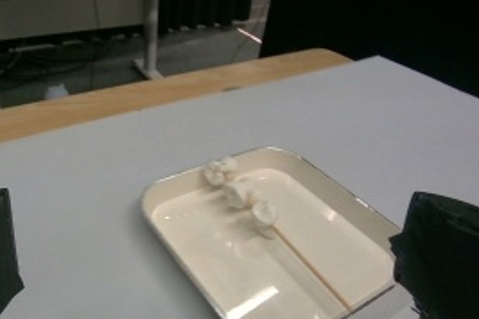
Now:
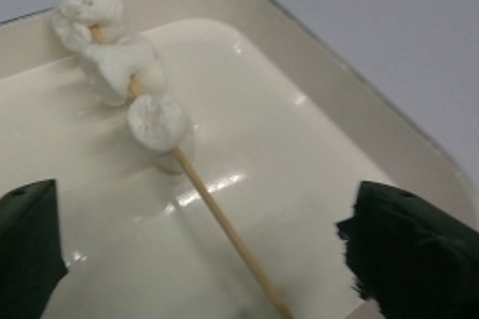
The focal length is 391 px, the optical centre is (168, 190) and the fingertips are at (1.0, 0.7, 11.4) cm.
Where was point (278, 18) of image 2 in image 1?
[309, 168]
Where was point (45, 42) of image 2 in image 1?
[198, 180]
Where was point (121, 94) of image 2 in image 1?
[244, 202]
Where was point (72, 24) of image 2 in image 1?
[215, 172]
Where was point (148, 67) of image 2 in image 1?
[254, 191]
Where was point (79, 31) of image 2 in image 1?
[219, 175]
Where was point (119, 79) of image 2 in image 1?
[243, 196]
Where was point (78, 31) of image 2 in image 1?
[218, 175]
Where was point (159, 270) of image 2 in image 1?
[271, 279]
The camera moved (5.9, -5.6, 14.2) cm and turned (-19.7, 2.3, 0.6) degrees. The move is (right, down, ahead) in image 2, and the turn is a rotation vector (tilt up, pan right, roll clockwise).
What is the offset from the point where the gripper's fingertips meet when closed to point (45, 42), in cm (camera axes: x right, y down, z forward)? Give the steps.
In image 1: (198, 180)
Lens distortion: small
Corrected for the turn = (198, 180) rotated by (19.7, -2.3, -0.6) degrees = (183, 39)
Shift in x = 183 - 45 = 138 px
Pixels from centre = 183 - 168 = 15 px
Depth = (focal length * move right - pixels from centre * move ahead) / shift = (391 * 5.9 - 15 * 14.2) / 138 = (2306.9 - 213) / 138 = 2093.9 / 138 = 15.2 cm
Right of the camera = (x - centre x) * depth / focal length = (45 - 168) * 15.2 / 391 = -4.8 cm
Down from the camera = (y - centre y) * depth / focal length = (42 - 190) * 15.2 / 391 = -5.8 cm
From the fingertips = (right, down, depth) - fingertips = (-4.8, -5.8, 15.2) - (1.0, 0.7, 11.4) = (-5.8, -6.5, 3.8) cm
Between the fingers? no
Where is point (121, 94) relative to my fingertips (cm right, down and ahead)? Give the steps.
In image 1: (244, 202)
Lens distortion: small
Corrected for the turn = (244, 202) rotated by (19.7, -2.3, -0.6) degrees = (230, 63)
Shift in x = 230 - 121 = 109 px
Pixels from centre = 230 - 168 = 62 px
Depth = (focal length * move right - pixels from centre * move ahead) / shift = (391 * 5.9 - 62 * 14.2) / 109 = (2306.9 - 880.4) / 109 = 1426.5 / 109 = 13.1 cm
Right of the camera = (x - centre x) * depth / focal length = (121 - 168) * 13.1 / 391 = -1.6 cm
Down from the camera = (y - centre y) * depth / focal length = (94 - 190) * 13.1 / 391 = -3.2 cm
From the fingertips = (right, down, depth) - fingertips = (-1.6, -3.2, 13.1) - (1.0, 0.7, 11.4) = (-2.6, -3.9, 1.7) cm
Between the fingers? no
